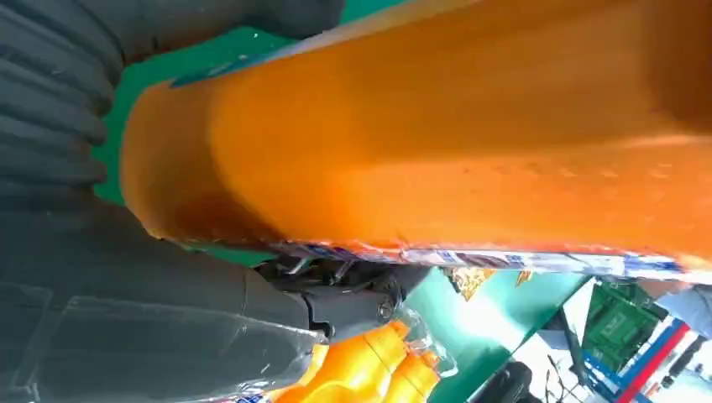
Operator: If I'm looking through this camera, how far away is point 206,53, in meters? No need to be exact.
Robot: about 0.19 meters
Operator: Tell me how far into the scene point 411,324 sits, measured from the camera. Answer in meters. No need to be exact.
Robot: about 0.35 meters
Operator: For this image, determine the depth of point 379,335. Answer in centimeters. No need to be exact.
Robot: about 34 centimeters
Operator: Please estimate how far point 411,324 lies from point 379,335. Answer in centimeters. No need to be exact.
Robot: about 3 centimeters
